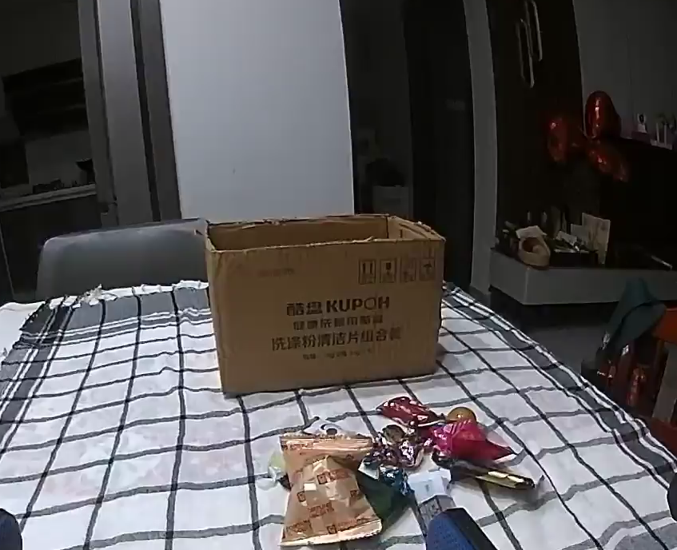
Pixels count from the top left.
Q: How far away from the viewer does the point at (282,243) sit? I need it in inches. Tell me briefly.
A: The distance from the camera to the point at (282,243) is 22.9 inches.
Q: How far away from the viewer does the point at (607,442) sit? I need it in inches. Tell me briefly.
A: The distance from the camera to the point at (607,442) is 15.7 inches.
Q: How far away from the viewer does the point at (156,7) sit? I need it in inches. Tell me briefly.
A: The distance from the camera to the point at (156,7) is 53.8 inches.
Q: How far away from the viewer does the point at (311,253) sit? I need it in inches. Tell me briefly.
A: The distance from the camera to the point at (311,253) is 17.6 inches.
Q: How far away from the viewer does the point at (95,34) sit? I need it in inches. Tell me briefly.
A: The distance from the camera to the point at (95,34) is 60.6 inches.
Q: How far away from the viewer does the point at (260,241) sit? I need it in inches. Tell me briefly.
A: The distance from the camera to the point at (260,241) is 22.6 inches.
